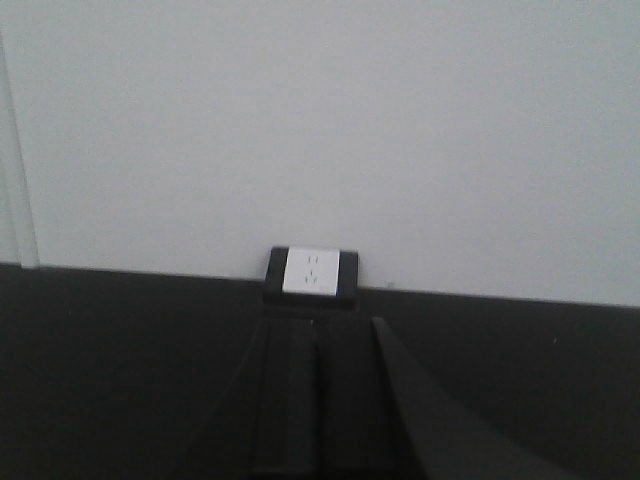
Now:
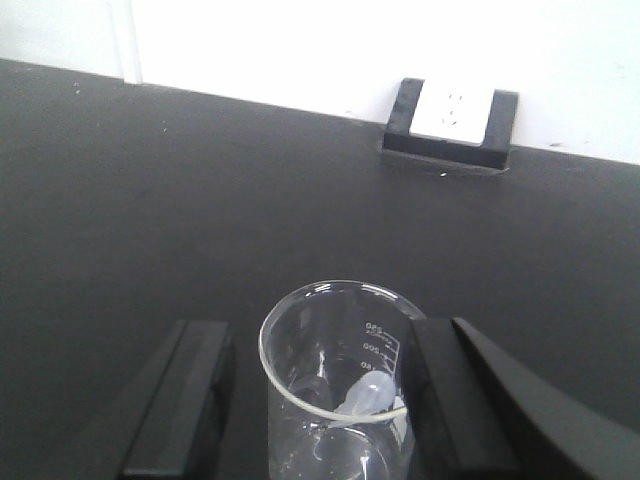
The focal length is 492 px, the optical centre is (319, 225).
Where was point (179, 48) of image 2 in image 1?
[76, 235]
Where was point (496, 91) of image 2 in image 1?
[341, 251]
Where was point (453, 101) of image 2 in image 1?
[312, 263]
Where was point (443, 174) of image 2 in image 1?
[311, 321]
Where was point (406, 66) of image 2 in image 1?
[274, 235]
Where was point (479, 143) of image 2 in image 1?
[334, 293]
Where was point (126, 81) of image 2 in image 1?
[23, 266]
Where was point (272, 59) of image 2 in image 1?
[162, 238]
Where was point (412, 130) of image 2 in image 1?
[284, 288]
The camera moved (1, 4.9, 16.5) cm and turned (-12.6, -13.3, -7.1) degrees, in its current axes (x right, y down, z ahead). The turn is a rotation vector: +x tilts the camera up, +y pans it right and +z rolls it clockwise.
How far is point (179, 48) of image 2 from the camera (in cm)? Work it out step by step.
Same point in image 1: (76, 235)
Lens distortion: small
Without the rotation = (76, 235) rotated by (12.6, 13.3, 7.1) degrees = (209, 107)
Disparity in y = 107 - 48 = 59 px
Pixels from centre = 107 - 225 = -118 px
Depth = (focal length × move down - pixels from centre × move ahead) / disparity = (492 × 4.9 - (-118) × 16.5) / 59 = (2410.8 - (-1947)) / 59 = 4357.8 / 59 = 73.9 cm
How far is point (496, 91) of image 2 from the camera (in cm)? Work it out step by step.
Same point in image 1: (341, 251)
Lens distortion: small
Without the rotation = (341, 251) rotated by (12.6, 13.3, 7.1) degrees = (463, 151)
Disparity in y = 151 - 91 = 60 px
Pixels from centre = 151 - 225 = -74 px
Depth = (focal length × move down - pixels from centre × move ahead) / disparity = (492 × 4.9 - (-74) × 16.5) / 60 = (2410.8 - (-1221)) / 60 = 3631.8 / 60 = 60.5 cm
